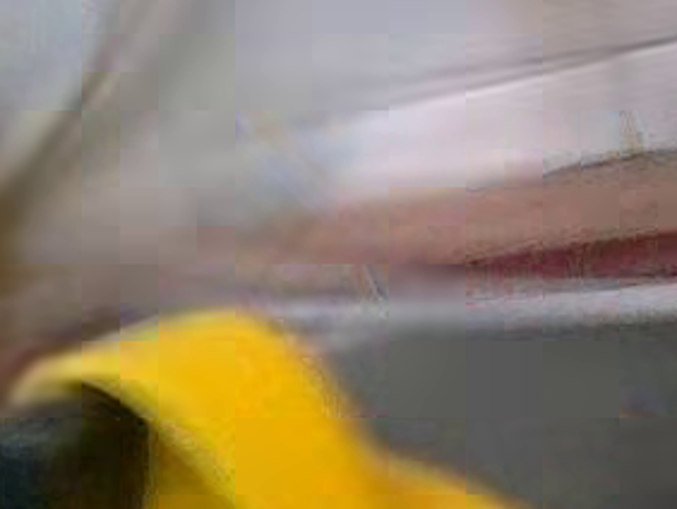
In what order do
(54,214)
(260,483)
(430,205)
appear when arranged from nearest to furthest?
(260,483) < (430,205) < (54,214)

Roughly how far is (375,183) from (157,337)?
0.287m

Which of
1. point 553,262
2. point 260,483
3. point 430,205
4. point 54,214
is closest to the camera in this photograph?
point 260,483

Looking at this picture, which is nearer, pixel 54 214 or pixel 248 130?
pixel 248 130

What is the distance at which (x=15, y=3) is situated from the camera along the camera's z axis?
41.8 cm

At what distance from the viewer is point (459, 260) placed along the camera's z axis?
308 mm

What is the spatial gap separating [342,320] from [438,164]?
0.290 ft

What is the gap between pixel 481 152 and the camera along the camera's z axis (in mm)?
353

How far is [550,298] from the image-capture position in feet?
0.882

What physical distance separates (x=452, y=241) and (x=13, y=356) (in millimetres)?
170

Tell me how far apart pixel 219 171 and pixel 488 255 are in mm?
148

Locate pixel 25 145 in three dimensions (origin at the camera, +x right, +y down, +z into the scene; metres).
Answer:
(-0.141, -0.048, 0.450)

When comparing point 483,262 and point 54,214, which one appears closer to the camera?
point 483,262

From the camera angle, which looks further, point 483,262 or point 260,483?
point 483,262

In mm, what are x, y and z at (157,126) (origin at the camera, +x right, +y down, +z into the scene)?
(-75, -52, 413)

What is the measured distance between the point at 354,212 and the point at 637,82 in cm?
11.6

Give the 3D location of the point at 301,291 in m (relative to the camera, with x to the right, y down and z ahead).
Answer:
(-0.012, 0.013, 0.327)

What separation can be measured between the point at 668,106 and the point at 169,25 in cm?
19.1

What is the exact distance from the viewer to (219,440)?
0.084 m

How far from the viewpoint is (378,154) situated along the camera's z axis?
373mm

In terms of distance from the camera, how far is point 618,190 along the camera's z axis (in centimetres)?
31.1

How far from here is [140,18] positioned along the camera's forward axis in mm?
391

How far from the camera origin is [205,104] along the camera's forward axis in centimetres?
39.8
